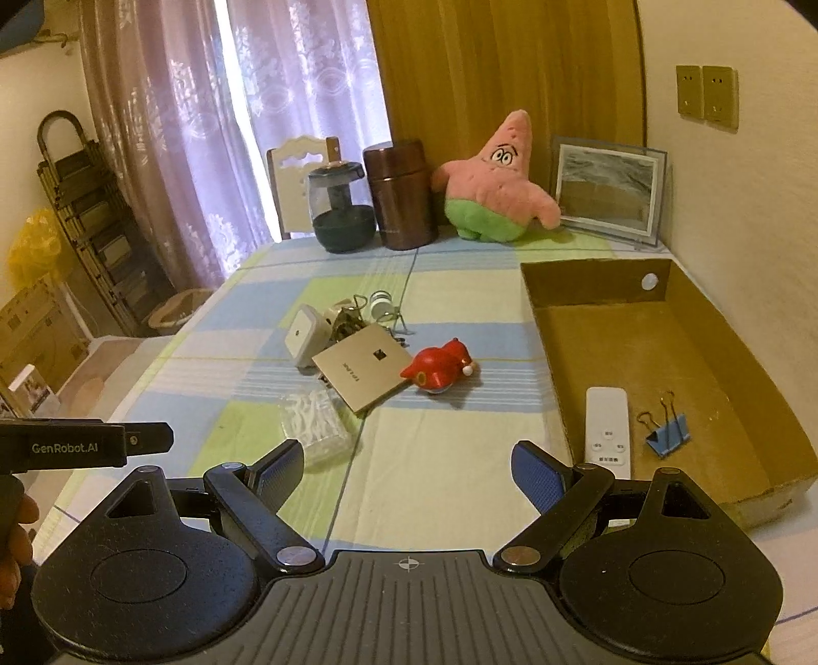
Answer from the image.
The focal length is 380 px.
If the red toy were stacked directly on top of the white remote, which way would the red toy have to shift sideways in the image: right or left?
Answer:
right
Would `dist(the brown canister) < dist(the blue binder clip)` evaluate to true, with dist measured from the camera?
Answer:
no
To fill a windowsill from end to end, which would you need a smaller number of, the brown canister or the red toy?
Answer:
the brown canister
If the column index for the red toy were accidentally copied from the blue binder clip, would it be too small or too large, with columns numbered left to right?
Answer:
too large
If I flick the cardboard box at (606, 331) sideways toward whichever left-or-right border of the image is closest, does it go left or right?
Answer:
right
Pulled directly away from the camera, would the brown canister lead the way ahead of the white remote?
Answer:
yes
